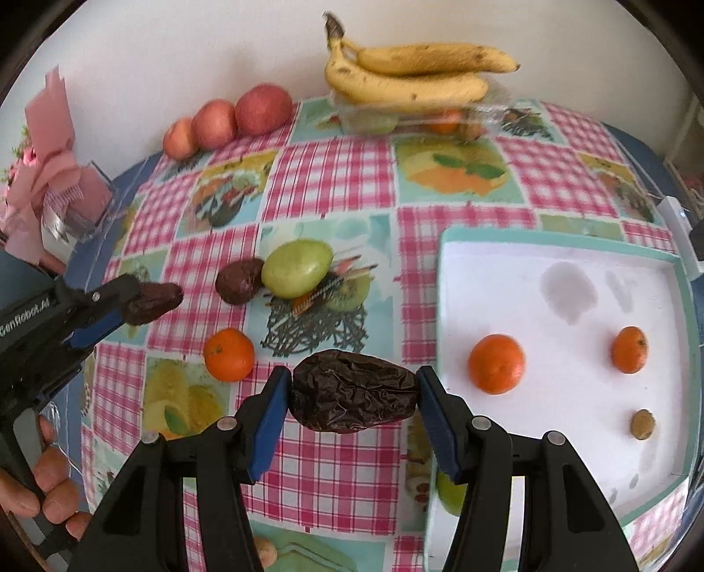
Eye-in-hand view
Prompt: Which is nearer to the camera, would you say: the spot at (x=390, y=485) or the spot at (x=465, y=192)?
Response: spot at (x=390, y=485)

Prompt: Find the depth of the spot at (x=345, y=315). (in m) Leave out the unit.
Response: 0.179

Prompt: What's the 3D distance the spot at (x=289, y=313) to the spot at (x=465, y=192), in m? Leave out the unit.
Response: 0.165

